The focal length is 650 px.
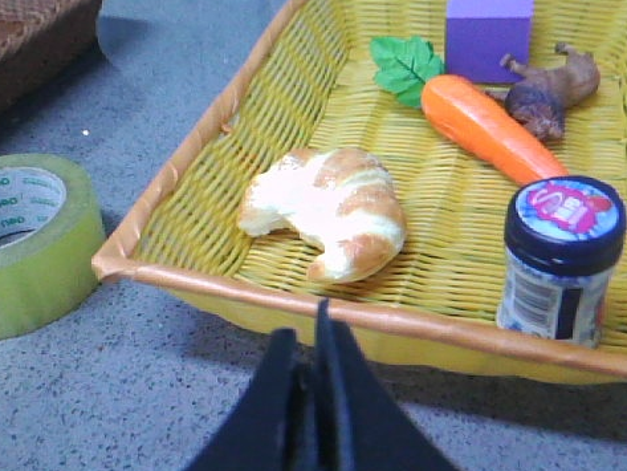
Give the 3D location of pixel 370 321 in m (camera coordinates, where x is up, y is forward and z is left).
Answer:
(-0.035, 0.266, -0.023)

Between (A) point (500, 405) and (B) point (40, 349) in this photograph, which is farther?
(B) point (40, 349)

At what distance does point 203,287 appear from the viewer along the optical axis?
280 mm

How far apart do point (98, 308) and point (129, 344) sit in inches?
1.38

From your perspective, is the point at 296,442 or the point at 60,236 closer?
the point at 296,442

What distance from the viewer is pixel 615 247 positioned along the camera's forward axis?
0.890 feet

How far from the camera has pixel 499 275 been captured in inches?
14.30

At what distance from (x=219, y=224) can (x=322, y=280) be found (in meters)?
0.072

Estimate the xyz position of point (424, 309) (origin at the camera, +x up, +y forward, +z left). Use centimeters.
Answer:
(-3.8, 34.5, -5.8)

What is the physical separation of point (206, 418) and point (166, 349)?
0.161ft

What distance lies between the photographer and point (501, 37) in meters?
0.473

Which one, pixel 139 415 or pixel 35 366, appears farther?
pixel 35 366

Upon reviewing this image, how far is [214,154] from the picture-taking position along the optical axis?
0.388 m

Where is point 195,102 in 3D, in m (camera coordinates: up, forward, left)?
(0.112, 0.545, 0.100)

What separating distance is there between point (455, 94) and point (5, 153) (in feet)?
1.102

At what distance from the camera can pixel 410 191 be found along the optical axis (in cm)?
42.6

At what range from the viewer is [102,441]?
30.3cm

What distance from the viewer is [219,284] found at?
279mm

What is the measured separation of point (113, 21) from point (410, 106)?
36.5cm

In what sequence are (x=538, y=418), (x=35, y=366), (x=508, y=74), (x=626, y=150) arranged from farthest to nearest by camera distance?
1. (x=508, y=74)
2. (x=626, y=150)
3. (x=35, y=366)
4. (x=538, y=418)

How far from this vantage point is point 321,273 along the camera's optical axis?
337mm

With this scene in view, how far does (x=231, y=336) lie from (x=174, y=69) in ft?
1.085

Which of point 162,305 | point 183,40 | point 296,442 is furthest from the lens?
point 183,40
